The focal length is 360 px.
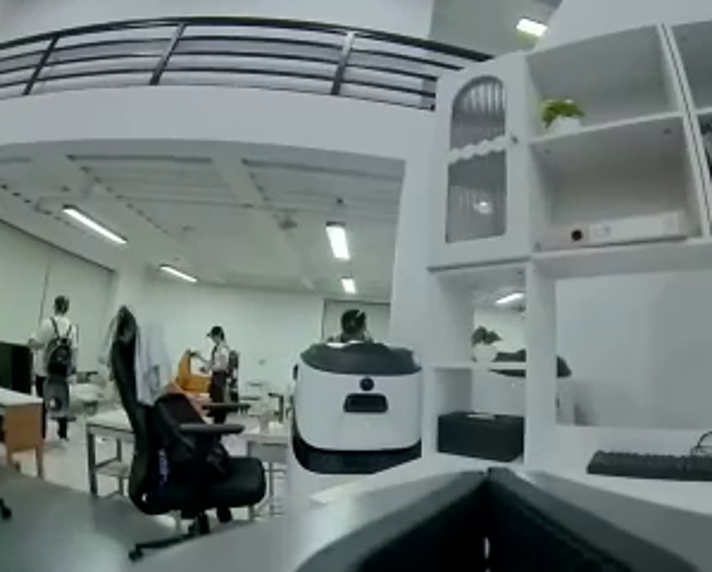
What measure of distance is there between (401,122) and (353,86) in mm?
618

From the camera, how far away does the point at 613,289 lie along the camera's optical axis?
4.486 feet

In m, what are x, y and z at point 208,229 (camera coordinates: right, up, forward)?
(-1.892, 0.699, 4.711)

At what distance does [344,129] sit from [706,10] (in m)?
2.26

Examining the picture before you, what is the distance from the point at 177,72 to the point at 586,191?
3.31 meters

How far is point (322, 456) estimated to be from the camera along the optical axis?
1.35m

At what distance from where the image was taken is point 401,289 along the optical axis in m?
2.35

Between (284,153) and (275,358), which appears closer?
(284,153)

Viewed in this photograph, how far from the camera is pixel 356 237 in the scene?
4234 millimetres

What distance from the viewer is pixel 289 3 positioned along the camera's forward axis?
3109 mm

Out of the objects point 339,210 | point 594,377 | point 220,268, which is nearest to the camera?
point 594,377

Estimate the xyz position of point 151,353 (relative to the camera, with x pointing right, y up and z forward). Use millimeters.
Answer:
(-907, -282, 1577)

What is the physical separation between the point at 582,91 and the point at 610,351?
114.7 cm

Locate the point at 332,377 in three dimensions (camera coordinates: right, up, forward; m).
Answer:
(-0.102, -0.358, 1.431)

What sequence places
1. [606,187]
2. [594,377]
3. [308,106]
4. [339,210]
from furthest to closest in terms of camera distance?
[339,210] > [308,106] > [594,377] > [606,187]

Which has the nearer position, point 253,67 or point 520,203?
point 520,203

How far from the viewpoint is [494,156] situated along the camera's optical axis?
887 mm

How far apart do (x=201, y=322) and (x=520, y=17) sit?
593.8cm

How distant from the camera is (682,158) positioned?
0.61 meters

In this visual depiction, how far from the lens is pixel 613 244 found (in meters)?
0.63

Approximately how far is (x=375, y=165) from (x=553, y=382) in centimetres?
221.0

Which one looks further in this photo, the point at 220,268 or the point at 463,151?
the point at 220,268

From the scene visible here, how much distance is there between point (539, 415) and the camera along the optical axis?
2.412ft
